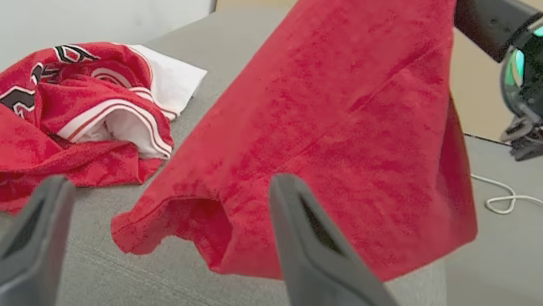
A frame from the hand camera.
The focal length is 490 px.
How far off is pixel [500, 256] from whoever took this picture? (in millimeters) 1135 mm
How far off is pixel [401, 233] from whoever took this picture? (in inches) 9 in
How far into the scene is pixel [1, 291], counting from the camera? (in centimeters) 7 cm
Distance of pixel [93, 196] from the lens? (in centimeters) 43 cm
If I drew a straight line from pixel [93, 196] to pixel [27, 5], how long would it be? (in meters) 0.57 m
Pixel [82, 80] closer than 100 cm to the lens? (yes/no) yes
